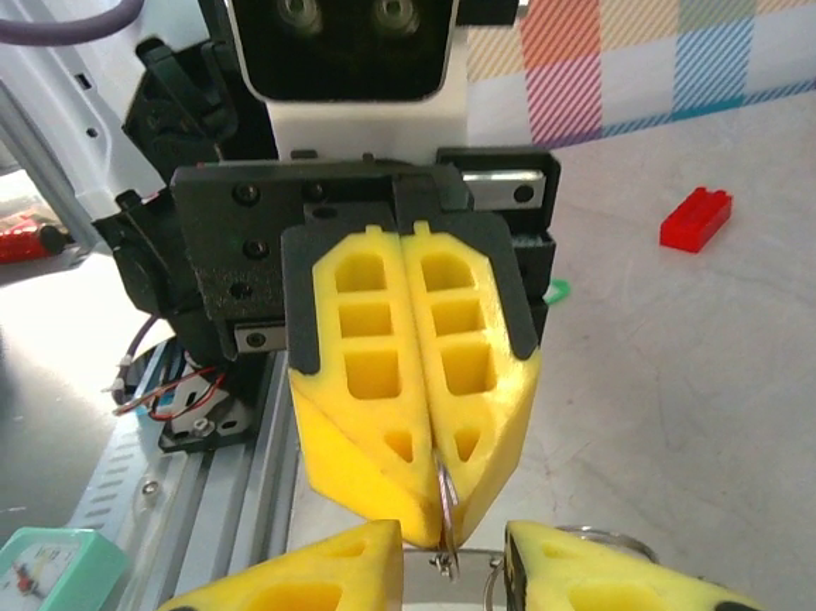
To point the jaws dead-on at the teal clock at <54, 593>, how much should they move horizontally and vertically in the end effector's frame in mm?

Left: 197 millimeters, down: 161 millimeters

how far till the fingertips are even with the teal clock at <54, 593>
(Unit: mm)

~121 millimeters

